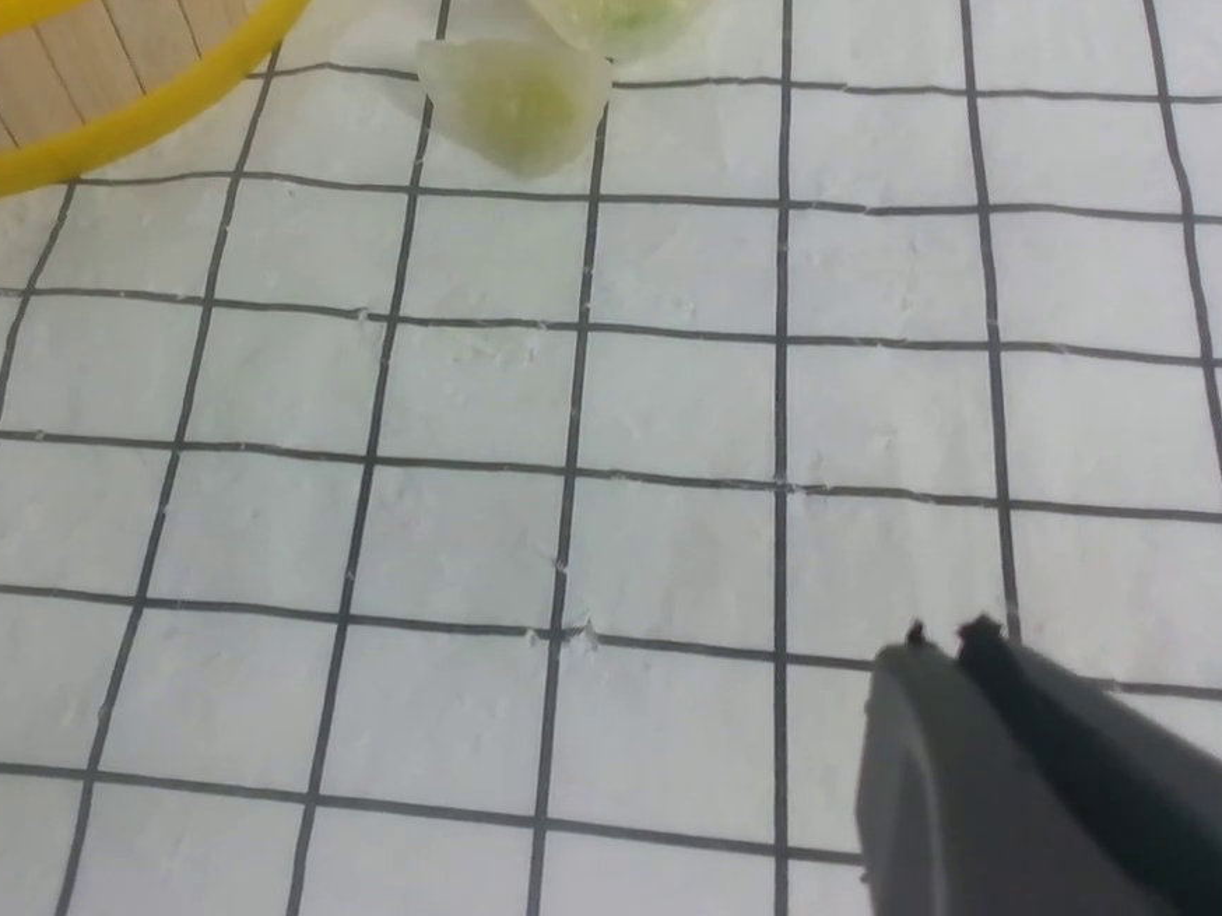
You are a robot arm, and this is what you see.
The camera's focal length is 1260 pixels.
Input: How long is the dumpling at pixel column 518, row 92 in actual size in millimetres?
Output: ~47 mm
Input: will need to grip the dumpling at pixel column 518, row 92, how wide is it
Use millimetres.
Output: ~32 mm
